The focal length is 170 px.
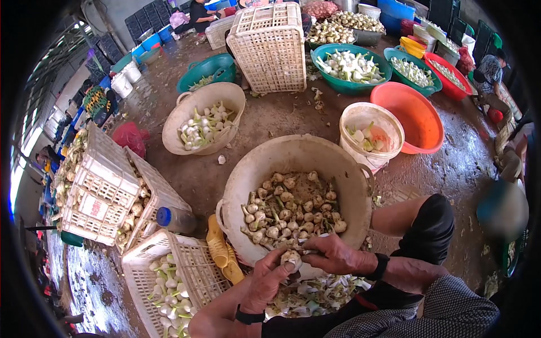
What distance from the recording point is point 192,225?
66.4 centimetres

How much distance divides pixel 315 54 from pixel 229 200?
108.4 centimetres

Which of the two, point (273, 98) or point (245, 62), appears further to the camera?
point (273, 98)

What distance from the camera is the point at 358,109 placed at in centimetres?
64.5

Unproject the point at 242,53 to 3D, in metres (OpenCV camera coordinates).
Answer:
(-0.168, -0.608, 0.705)

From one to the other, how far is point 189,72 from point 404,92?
5.604 ft

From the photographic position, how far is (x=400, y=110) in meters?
0.862

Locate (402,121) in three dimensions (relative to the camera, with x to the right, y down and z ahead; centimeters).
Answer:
(83.0, -34.5, 86.5)

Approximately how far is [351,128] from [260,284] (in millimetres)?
719

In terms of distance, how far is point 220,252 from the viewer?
2.027 feet

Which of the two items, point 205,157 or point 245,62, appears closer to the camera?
point 245,62

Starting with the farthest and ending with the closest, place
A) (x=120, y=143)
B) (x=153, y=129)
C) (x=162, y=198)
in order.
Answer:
1. (x=153, y=129)
2. (x=120, y=143)
3. (x=162, y=198)

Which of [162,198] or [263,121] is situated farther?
[263,121]

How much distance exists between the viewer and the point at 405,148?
2.073 feet

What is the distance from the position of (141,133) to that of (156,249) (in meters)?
1.259

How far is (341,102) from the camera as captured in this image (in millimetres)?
961

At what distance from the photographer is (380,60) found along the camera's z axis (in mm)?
887

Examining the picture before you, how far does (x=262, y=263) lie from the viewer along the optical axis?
0.316 meters

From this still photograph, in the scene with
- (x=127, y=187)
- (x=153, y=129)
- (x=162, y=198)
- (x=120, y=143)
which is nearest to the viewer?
(x=127, y=187)

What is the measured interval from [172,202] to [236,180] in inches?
12.75

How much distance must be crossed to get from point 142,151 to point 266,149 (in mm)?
854

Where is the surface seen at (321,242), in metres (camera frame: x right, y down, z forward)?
(0.085, 0.127, 0.298)

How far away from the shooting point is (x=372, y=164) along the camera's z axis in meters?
0.583
